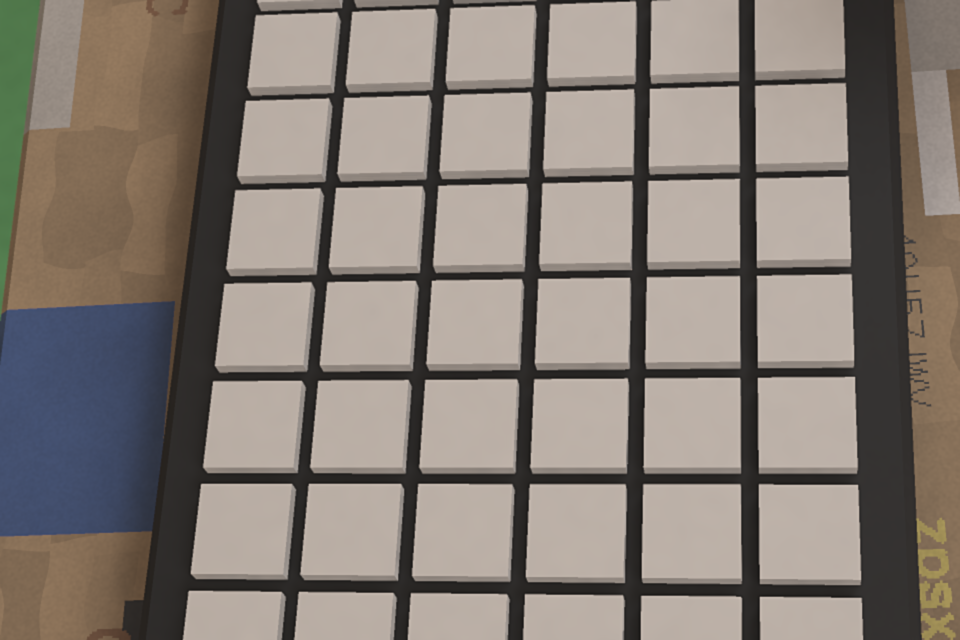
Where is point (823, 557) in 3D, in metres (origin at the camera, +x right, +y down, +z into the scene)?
(0.055, 0.038, 0.305)

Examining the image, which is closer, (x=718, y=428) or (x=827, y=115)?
(x=718, y=428)

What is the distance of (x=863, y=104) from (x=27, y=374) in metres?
0.163

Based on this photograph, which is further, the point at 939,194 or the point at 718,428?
the point at 939,194

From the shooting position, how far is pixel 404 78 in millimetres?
354

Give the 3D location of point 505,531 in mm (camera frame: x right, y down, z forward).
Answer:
(4, 35, 315)

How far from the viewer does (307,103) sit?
0.355m

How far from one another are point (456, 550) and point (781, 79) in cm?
10.6

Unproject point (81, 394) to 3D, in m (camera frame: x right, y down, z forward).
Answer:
(-0.075, 0.014, 0.356)

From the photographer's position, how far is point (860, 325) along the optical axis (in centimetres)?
32.4

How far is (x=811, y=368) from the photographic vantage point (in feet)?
1.056

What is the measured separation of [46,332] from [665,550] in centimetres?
13.0

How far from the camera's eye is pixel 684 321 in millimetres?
325

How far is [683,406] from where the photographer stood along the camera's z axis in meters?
0.319

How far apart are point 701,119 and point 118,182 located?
11.6cm

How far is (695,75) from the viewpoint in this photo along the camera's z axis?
346mm

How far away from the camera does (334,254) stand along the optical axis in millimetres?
341

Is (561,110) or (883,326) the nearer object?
(883,326)

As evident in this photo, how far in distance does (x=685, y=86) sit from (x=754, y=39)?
0.62 inches

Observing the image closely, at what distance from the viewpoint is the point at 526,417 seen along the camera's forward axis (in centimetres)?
32.6

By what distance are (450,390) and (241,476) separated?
39 mm
